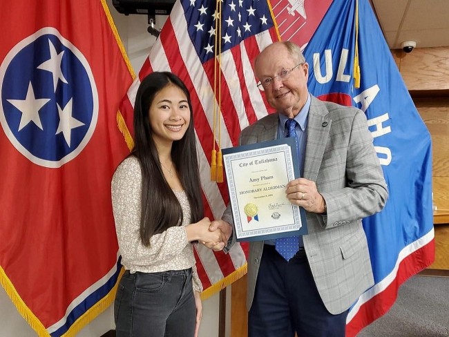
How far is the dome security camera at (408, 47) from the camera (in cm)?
308.6
